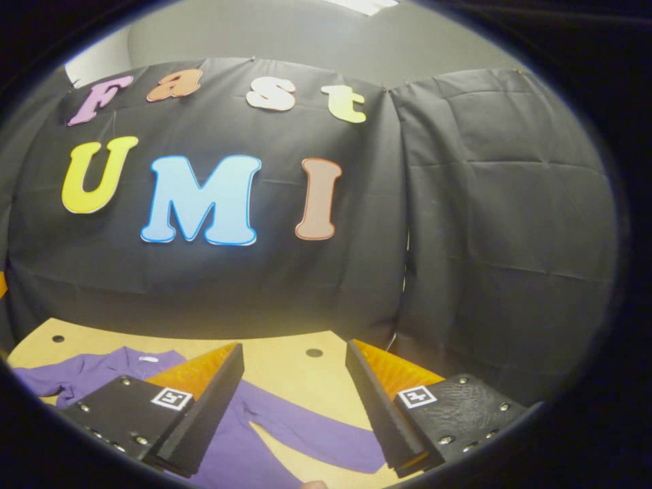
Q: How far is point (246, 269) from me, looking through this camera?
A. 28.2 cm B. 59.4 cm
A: B.
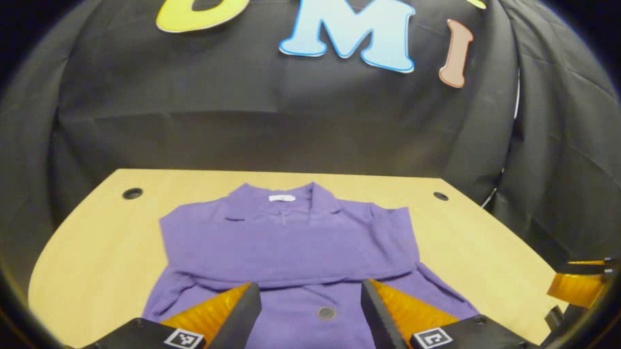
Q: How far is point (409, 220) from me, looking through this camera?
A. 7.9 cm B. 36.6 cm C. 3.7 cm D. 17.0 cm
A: B.
